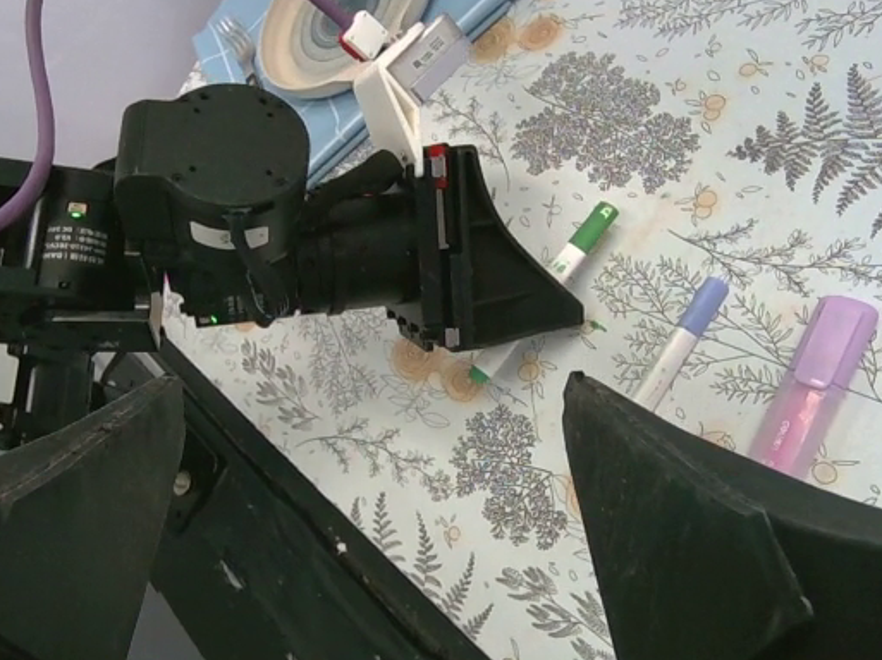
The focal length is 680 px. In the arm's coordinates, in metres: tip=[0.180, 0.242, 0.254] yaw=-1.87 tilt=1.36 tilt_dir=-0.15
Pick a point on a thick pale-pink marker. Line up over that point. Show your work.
Thick pale-pink marker: at (839, 330)
Going straight down, the gripper lands at: (668, 517)
Error right in the image ≈ 0.090 m
Error up in the image ≈ 0.069 m
Image right, in the arm's axes = (cos(yaw), sin(yaw)) = (cos(-1.87), sin(-1.87)) = (-0.295, -0.956)
Image up, in the arm's axes = (-sin(yaw), cos(yaw)) = (0.956, -0.295)
Move = error right × image right + error up × image up = 0.090 × (-0.295, -0.956) + 0.069 × (0.956, -0.295) = (0.039, -0.106) m
Goal = tip + move = (0.180, 0.242) + (0.039, -0.106) = (0.219, 0.136) m
Length of the move = √(0.039² + (-0.106)²) = 0.113 m
Already lined up (within 0.02 m)? 0.113 ≥ 0.02, so no
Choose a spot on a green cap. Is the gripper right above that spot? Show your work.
Green cap: at (583, 238)
Going straight down, the gripper lands at: (668, 517)
Error right in the image ≈ -0.015 m
Error up in the image ≈ 0.151 m
Image right, in the arm's axes = (cos(yaw), sin(yaw)) = (cos(-1.87), sin(-1.87)) = (-0.295, -0.956)
Image up, in the arm's axes = (-sin(yaw), cos(yaw)) = (0.956, -0.295)
Move = error right × image right + error up × image up = -0.015 × (-0.295, -0.956) + 0.151 × (0.956, -0.295) = (0.149, -0.030) m
Goal = tip + move = (0.180, 0.242) + (0.149, -0.030) = (0.329, 0.212) m
Length of the move = √(0.149² + (-0.030)²) = 0.152 m
Lined up (within 0.02 m)? 0.152 ≥ 0.02, so no
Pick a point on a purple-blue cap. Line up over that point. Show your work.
Purple-blue cap: at (710, 296)
Going straight down, the gripper lands at: (668, 517)
Error right in the image ≈ 0.041 m
Error up in the image ≈ 0.104 m
Image right, in the arm's axes = (cos(yaw), sin(yaw)) = (cos(-1.87), sin(-1.87)) = (-0.295, -0.956)
Image up, in the arm's axes = (-sin(yaw), cos(yaw)) = (0.956, -0.295)
Move = error right × image right + error up × image up = 0.041 × (-0.295, -0.956) + 0.104 × (0.956, -0.295) = (0.087, -0.070) m
Goal = tip + move = (0.180, 0.242) + (0.087, -0.070) = (0.267, 0.172) m
Length of the move = √(0.087² + (-0.070)²) = 0.112 m
Already lined up (within 0.02 m)? 0.112 ≥ 0.02, so no
